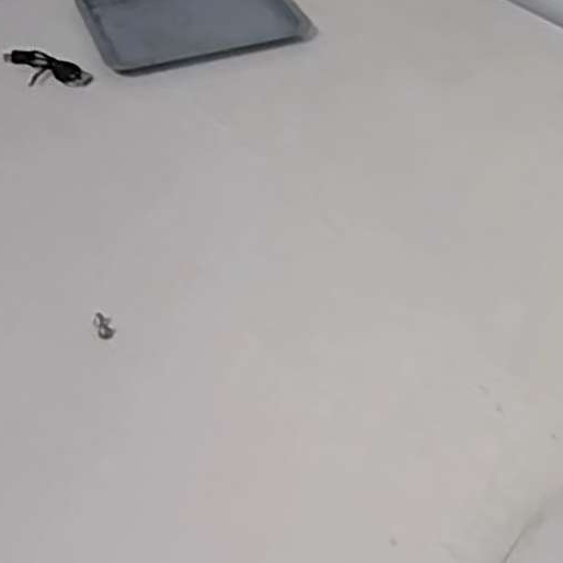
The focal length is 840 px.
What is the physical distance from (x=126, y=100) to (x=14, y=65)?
0.091 m

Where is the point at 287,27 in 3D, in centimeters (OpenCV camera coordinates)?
(0.5, -20.2, 64.7)

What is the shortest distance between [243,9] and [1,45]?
19.6cm

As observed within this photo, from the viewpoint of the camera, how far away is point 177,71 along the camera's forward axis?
2.008ft

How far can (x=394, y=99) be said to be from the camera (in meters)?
0.586

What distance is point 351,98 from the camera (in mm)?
589

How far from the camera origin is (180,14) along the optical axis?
2.169ft

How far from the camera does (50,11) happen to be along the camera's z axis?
2.097 ft

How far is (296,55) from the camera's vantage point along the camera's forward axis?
0.623 m

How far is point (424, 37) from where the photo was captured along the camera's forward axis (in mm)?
637

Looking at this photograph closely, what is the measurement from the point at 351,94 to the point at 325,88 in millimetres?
19

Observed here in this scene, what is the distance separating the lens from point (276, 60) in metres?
0.618

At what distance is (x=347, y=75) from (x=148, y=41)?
0.159 meters

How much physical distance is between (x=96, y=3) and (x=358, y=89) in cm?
23.4

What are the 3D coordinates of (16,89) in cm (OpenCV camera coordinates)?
(-19.0, -13.9, 58.0)

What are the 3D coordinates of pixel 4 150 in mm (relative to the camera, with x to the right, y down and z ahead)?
(-187, -89, 549)

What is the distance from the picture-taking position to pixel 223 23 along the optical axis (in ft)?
2.138
